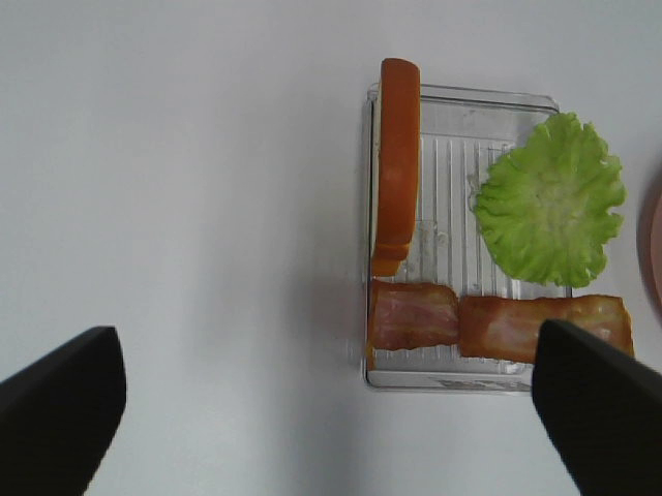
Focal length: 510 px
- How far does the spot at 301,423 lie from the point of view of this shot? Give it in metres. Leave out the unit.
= 0.333
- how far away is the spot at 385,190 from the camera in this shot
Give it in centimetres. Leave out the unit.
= 24.2
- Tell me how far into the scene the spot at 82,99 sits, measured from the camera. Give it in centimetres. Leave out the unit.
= 35.7
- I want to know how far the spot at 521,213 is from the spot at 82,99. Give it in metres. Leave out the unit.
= 0.320
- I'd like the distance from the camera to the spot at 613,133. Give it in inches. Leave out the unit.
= 16.3
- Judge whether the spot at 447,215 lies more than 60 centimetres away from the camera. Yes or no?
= No.
